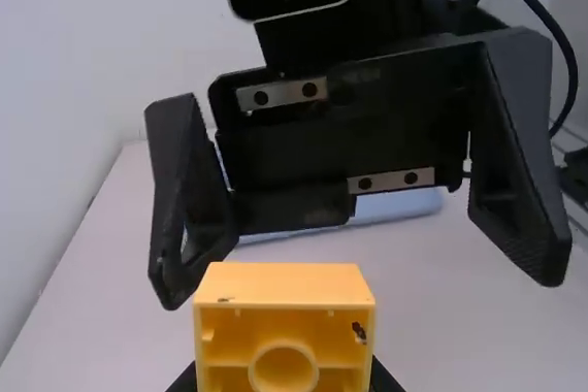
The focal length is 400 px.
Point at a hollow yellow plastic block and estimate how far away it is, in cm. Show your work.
Pixel: (285, 329)
Opposite edges: (197, 369), (369, 369)
Apparent span = 369 − 197 = 172 px
Physical span ≈ 2.9 cm
Distance from the camera = focal length × physical span / apparent span = 400 × 2.9 / 172 = 6.7 cm
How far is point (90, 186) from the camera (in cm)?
75.7
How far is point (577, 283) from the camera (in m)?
0.418
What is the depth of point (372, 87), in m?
0.143
